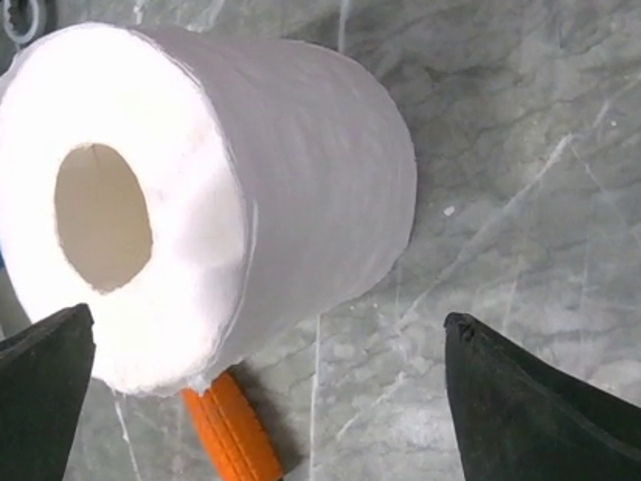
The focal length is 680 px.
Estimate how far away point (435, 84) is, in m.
0.230
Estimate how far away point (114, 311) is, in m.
0.189
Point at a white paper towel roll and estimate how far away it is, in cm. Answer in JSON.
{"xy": [202, 155], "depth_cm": 16.0}
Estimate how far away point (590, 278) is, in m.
0.212
